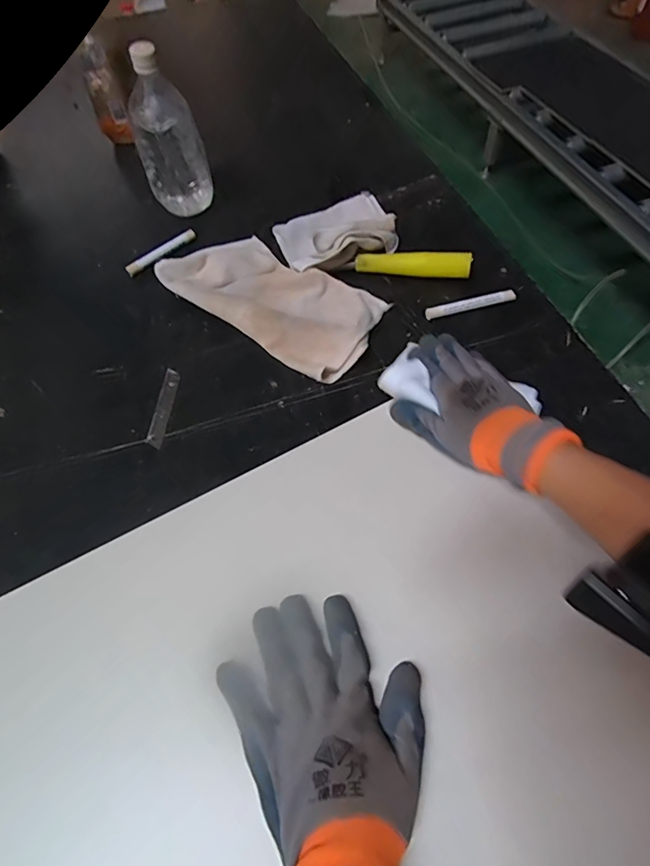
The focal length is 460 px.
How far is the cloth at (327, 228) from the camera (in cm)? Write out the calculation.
Edges: (283, 257), (395, 216)
Physical size parallel to the image plane ≈ 15.6 cm
Size in pixels = √((395 - 283)² + (257 - 216)²) = 119 px
Distance from the camera = focal length · physical size / size in pixels = 460 · 15.6 / 119 = 60.3 cm
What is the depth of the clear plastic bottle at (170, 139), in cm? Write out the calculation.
Edges: (132, 42), (195, 216)
Physical size parallel to the image plane ≈ 24.5 cm
Size in pixels = √((195 - 132)² + (216 - 42)²) = 185 px
Distance from the camera = focal length · physical size / size in pixels = 460 · 24.5 / 185 = 60.9 cm
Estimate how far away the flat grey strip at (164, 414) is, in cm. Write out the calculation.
Edges: (175, 370), (151, 446)
Physical size parallel to the image plane ≈ 8.8 cm
Size in pixels = √((175 - 151)² + (446 - 370)²) = 80 px
Distance from the camera = focal length · physical size / size in pixels = 460 · 8.8 / 80 = 50.6 cm
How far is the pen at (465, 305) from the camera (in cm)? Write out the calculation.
Edges: (424, 315), (515, 294)
Physical size parallel to the image plane ≈ 11.0 cm
Size in pixels = √((515 - 424)² + (315 - 294)²) = 93 px
Distance from the camera = focal length · physical size / size in pixels = 460 · 11.0 / 93 = 54.4 cm
